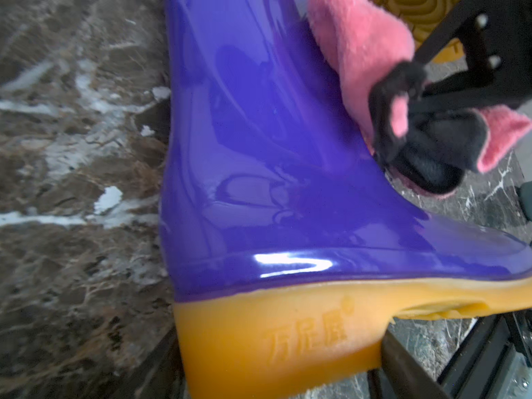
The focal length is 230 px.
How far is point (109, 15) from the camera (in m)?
0.116
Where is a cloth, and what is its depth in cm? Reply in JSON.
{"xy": [427, 147], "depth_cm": 14.6}
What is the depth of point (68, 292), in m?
0.086
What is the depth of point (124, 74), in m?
0.114
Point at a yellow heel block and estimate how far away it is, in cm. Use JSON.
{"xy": [267, 344], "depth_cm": 6.5}
